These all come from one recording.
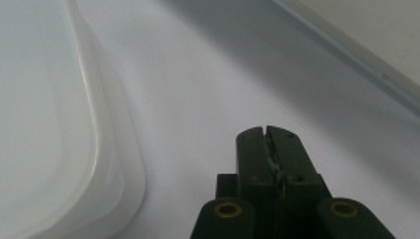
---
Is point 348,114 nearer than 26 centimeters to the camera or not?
Yes
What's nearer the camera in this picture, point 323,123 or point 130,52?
Point 323,123
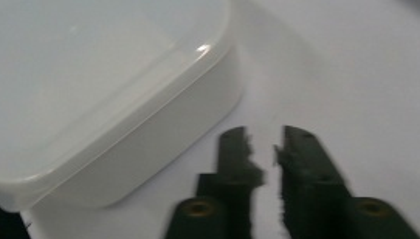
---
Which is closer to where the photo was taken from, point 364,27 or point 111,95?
Point 111,95
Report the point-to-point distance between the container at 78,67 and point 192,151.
7.4 centimeters
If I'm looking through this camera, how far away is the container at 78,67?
14.6 centimeters
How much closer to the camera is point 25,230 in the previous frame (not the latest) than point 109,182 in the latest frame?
6.0 centimeters
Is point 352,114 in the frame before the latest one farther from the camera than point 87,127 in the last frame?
Yes
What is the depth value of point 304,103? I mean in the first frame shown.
18.1 centimeters
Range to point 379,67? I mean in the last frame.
18.5 centimeters
